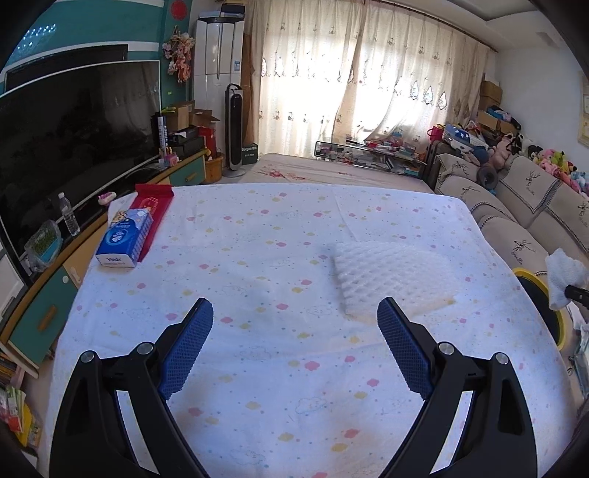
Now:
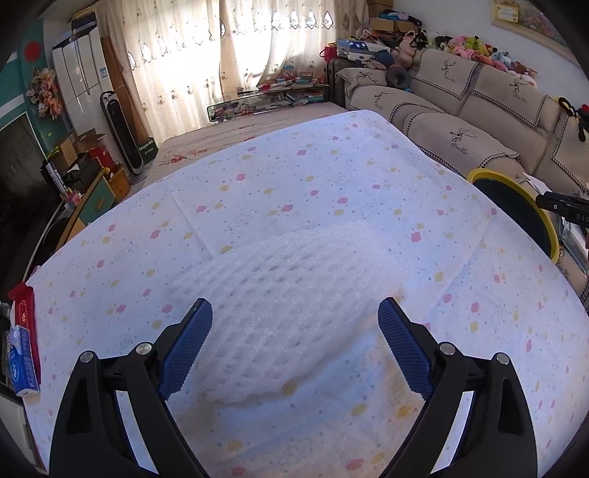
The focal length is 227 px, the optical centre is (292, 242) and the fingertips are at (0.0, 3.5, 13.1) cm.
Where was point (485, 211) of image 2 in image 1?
[513, 286]
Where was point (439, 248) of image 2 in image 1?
[479, 289]
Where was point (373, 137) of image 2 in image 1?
[458, 219]
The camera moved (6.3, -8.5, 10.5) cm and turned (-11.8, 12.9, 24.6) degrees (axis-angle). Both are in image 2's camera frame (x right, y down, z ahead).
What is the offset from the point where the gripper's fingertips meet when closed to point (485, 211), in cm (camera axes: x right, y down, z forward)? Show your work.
Match in image 1: (513, 286)
Lens distortion: too large to triangulate
Depth by eye ≈ 17.2 cm
Right of the camera ≈ 20.3 cm
Down from the camera ≈ -3.2 cm
From the fingertips = (right, down, depth) - fingertips = (20.3, -3.2, 17.2) - (0.0, 3.5, 13.1) = (20.3, -6.7, 4.1) cm
Between the fingers? no
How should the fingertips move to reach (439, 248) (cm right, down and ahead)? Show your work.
Match in image 1: (479, 289)
Lens distortion: too large to triangulate
Depth by eye ≈ 15.1 cm
Right of the camera ≈ 11.5 cm
Down from the camera ≈ 0.5 cm
From the fingertips = (right, down, depth) - fingertips = (11.5, 0.5, 15.1) - (0.0, 3.5, 13.1) = (11.5, -3.0, 2.0) cm
Between the fingers? no
